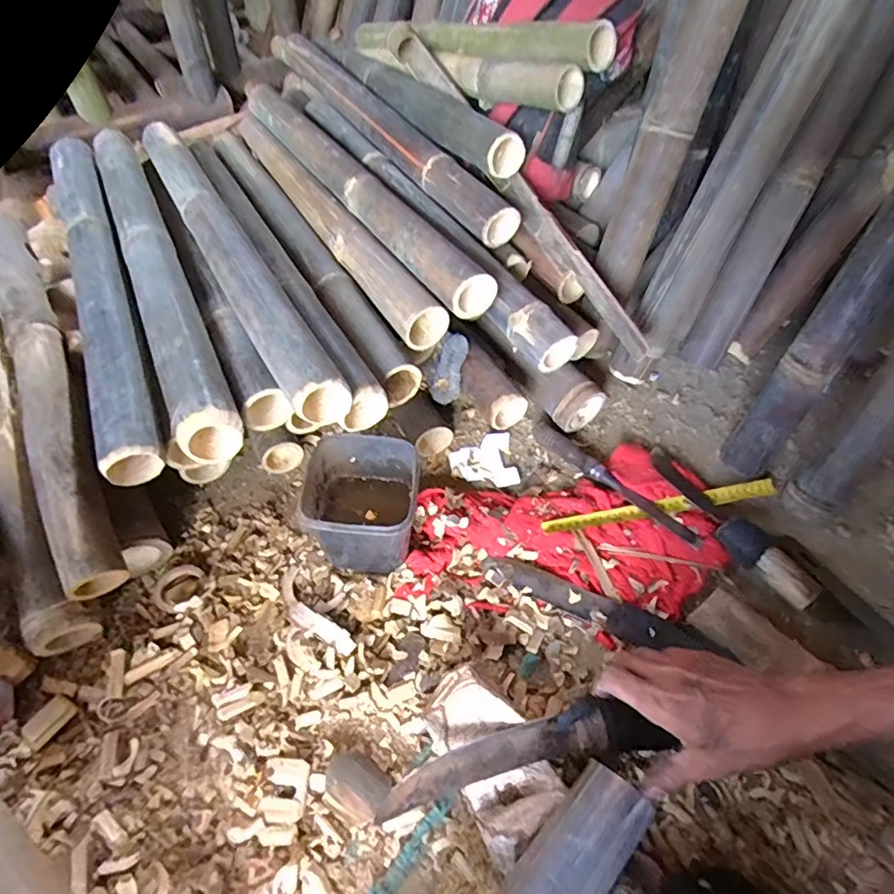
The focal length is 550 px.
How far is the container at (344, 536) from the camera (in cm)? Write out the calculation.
Opposite edges: (358, 434), (358, 572)
True size across the view ≈ 15.2 cm
Size in pixels = 572 - 434 = 138 px
Distance = focal length × true size / size in pixels = 550 × 15.2 / 138 = 60.6 cm
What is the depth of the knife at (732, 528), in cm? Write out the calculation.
Opposite edges: (651, 460), (818, 596)
True size across the view ≈ 25.3 cm
Size in pixels = √((818 - 651)² + (596 - 460)²) = 215 px
Distance = focal length × true size / size in pixels = 550 × 25.3 / 215 = 64.7 cm
